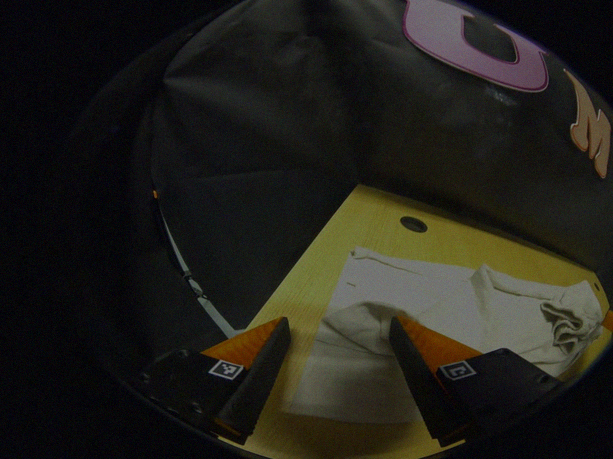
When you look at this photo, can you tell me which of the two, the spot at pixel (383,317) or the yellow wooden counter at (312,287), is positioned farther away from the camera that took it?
yellow wooden counter at (312,287)
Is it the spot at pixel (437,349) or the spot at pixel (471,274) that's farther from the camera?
spot at pixel (471,274)
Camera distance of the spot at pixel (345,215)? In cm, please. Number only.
37.3
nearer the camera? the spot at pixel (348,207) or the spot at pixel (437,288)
spot at pixel (437,288)
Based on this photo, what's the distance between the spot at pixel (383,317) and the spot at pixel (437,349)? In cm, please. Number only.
9.2
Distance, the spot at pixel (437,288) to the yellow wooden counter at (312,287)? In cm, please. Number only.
16.3
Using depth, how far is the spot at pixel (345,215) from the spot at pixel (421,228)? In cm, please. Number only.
15.6
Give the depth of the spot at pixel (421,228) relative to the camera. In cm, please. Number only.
35.9
